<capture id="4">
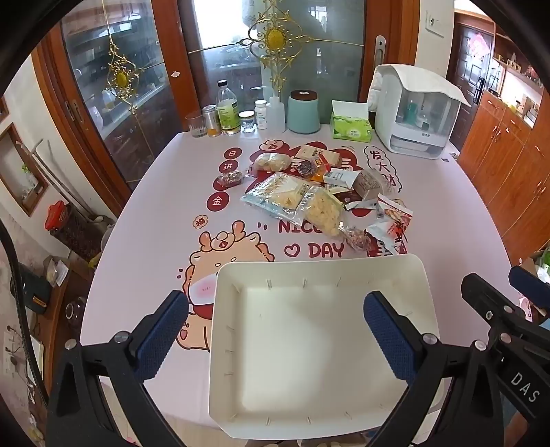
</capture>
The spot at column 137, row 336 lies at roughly 6.5 cm from the camera.
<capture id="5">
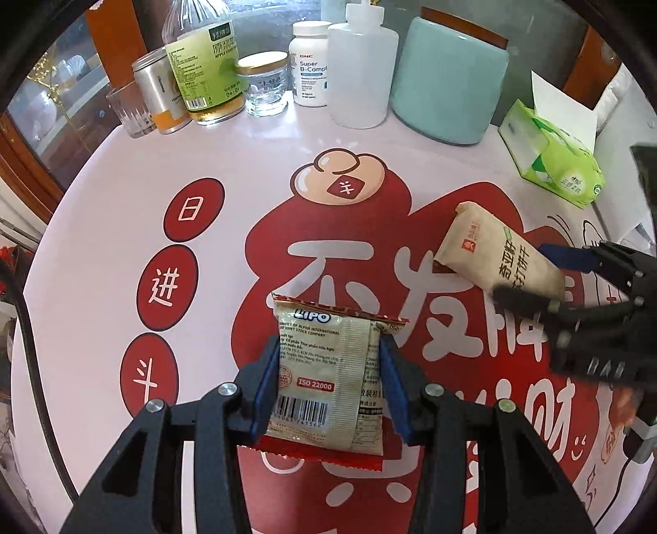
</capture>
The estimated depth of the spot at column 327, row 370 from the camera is 10.5 cm.
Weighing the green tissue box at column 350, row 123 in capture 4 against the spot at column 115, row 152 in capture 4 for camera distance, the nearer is the green tissue box at column 350, row 123 in capture 4.
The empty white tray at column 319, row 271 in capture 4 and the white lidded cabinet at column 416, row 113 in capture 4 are 57.6 cm apart.
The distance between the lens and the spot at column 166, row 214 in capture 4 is 47.7 cm.
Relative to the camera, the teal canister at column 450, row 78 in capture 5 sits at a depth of 14.7 cm.
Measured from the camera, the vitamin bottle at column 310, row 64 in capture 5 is 17.5 cm away.
